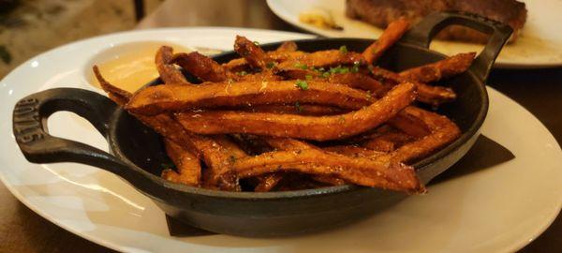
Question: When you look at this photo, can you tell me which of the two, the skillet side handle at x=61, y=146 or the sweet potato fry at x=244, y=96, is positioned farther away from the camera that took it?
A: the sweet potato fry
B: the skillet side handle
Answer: A

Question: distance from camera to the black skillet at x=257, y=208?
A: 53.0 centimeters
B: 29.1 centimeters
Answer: B

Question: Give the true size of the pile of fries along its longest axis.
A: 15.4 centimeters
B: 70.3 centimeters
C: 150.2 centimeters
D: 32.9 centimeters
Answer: A

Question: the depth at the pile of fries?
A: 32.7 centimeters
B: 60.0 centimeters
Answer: A

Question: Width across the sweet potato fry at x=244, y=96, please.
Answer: 1.0 centimeters.

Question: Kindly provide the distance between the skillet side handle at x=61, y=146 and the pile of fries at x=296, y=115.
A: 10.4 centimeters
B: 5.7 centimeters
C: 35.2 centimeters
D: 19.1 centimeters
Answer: A

